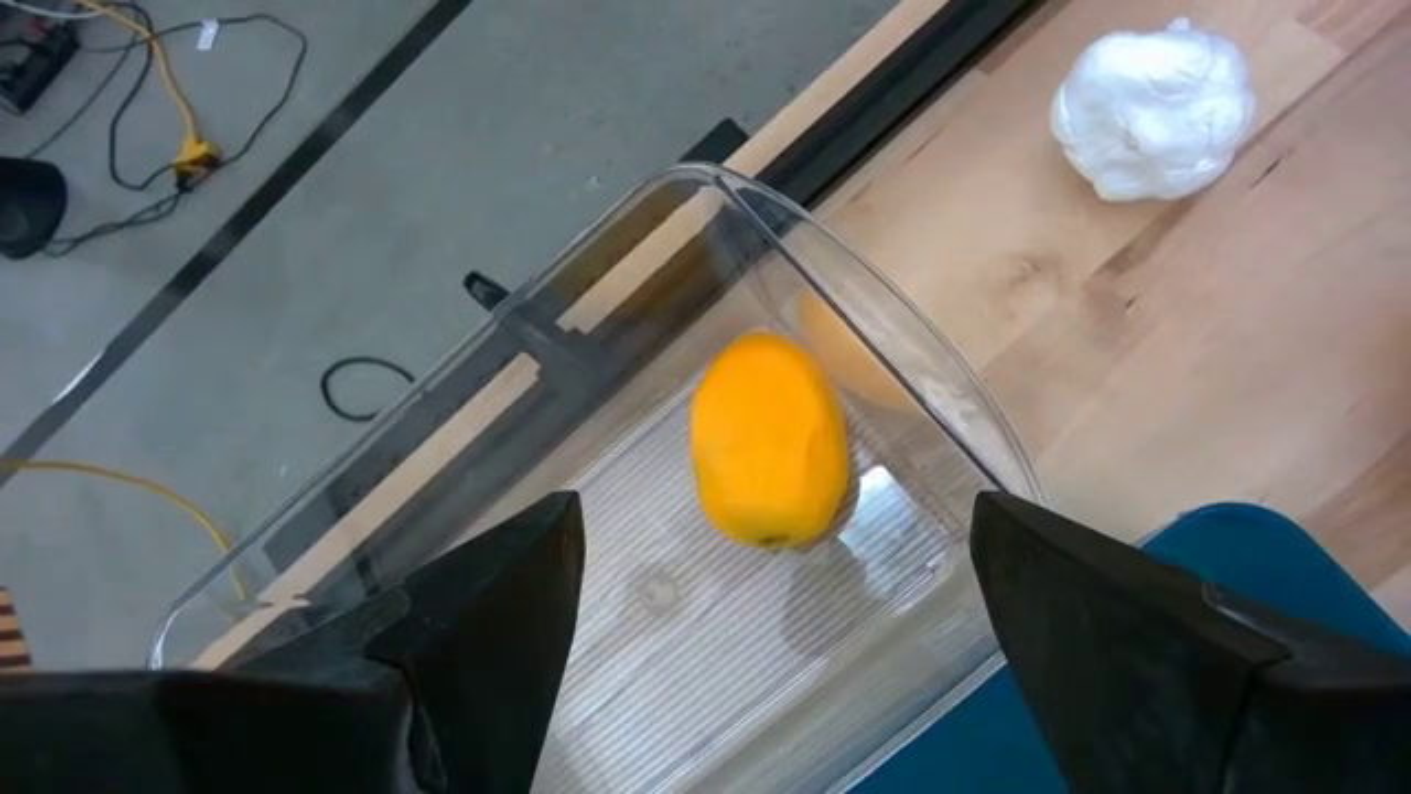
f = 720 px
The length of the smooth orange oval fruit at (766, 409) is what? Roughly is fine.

Approximately 0.07 metres

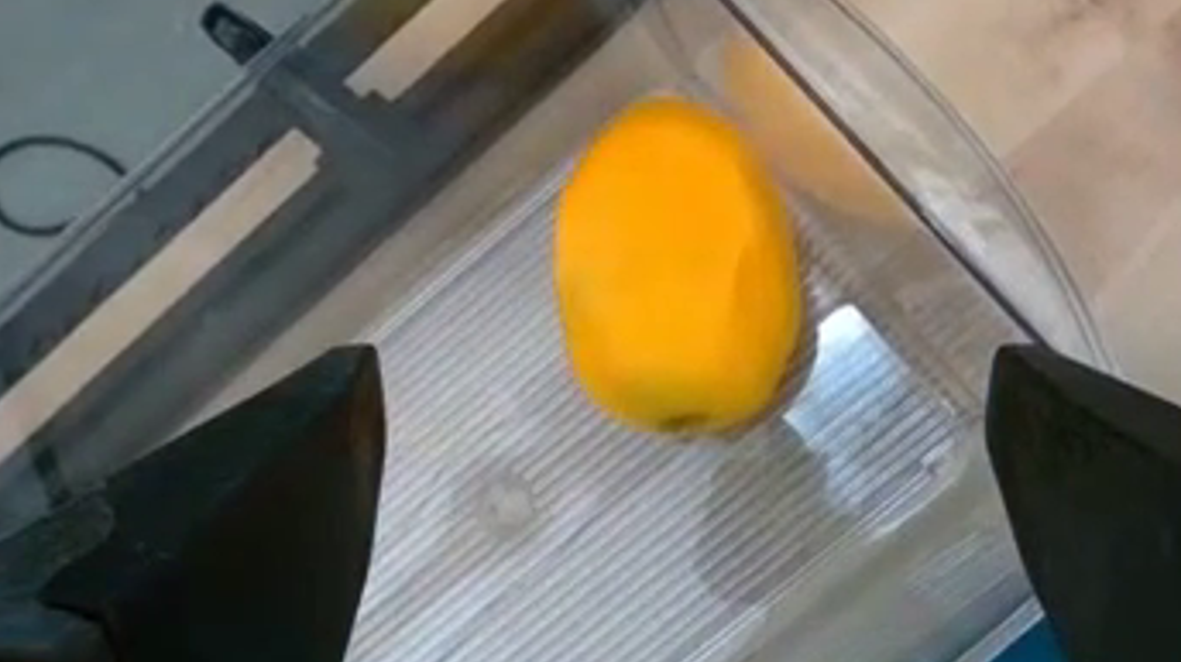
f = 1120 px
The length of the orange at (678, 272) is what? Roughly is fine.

Approximately 0.07 metres

